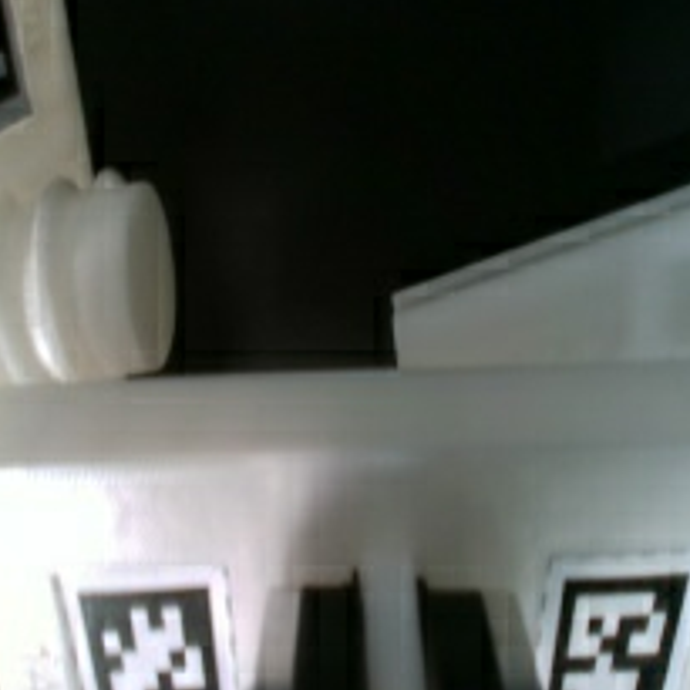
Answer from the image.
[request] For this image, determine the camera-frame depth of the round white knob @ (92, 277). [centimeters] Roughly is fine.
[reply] 9 centimeters.
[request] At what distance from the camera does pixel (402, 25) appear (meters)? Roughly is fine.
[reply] 0.11 meters.
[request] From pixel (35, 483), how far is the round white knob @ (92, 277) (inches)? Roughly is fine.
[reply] 1 inch.
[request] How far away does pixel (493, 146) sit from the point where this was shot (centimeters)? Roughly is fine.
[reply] 12 centimeters.
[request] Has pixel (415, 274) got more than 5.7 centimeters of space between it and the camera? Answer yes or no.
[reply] Yes.
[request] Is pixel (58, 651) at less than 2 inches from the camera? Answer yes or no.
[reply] No.
